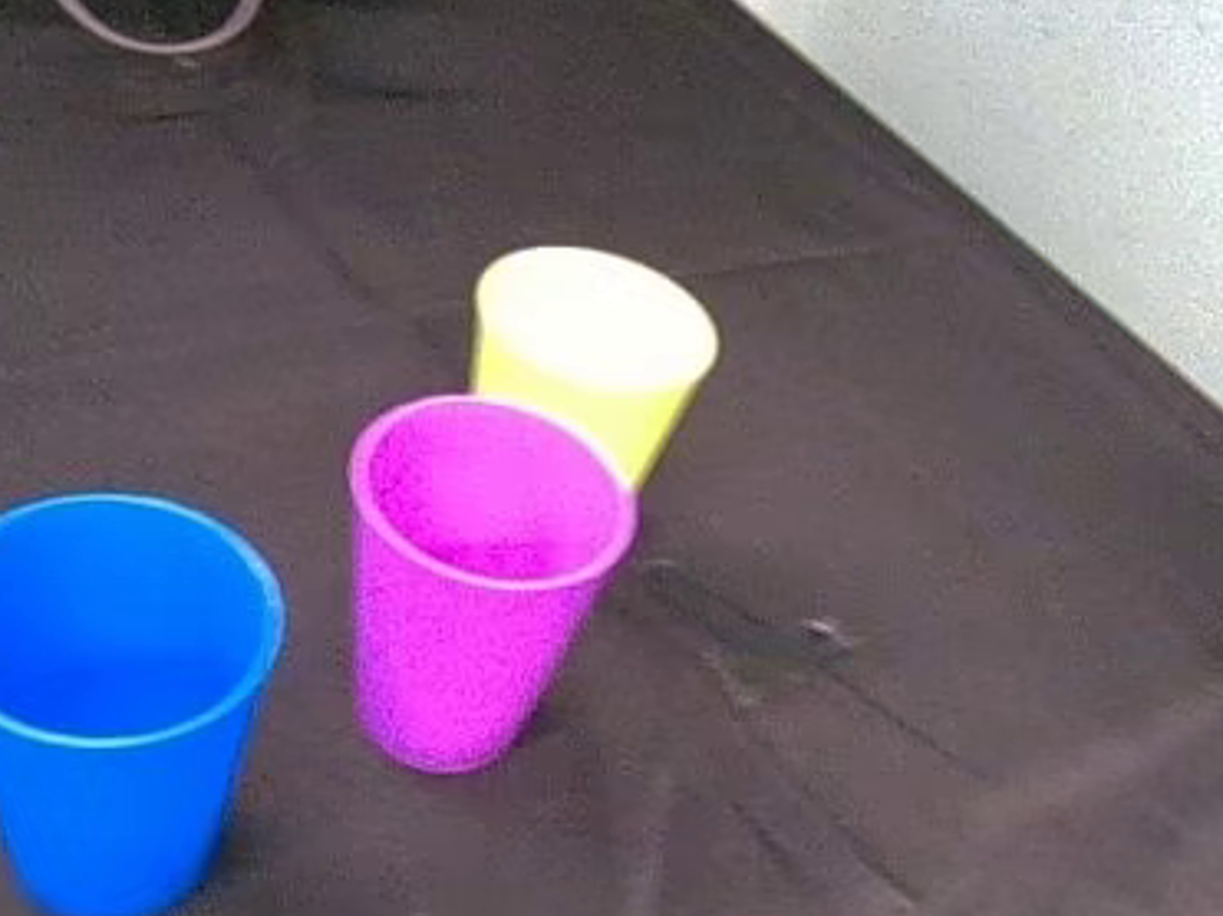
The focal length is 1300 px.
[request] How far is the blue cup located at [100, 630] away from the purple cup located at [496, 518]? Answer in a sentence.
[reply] They're about 4.1 inches apart.
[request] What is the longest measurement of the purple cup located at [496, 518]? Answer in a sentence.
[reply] That's around 3.6 inches.
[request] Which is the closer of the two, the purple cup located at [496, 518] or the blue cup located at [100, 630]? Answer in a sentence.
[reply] That would be the blue cup.
